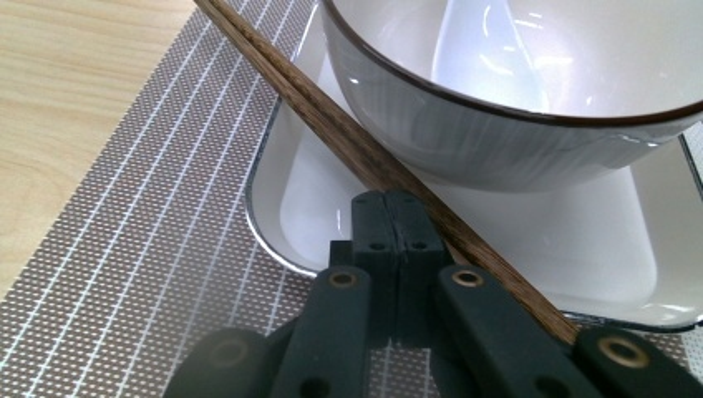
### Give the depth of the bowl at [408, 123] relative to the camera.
8.8 centimeters

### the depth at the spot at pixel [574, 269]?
12.4 centimeters

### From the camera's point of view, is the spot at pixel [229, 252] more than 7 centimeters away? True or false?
True

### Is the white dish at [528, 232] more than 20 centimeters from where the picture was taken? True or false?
False

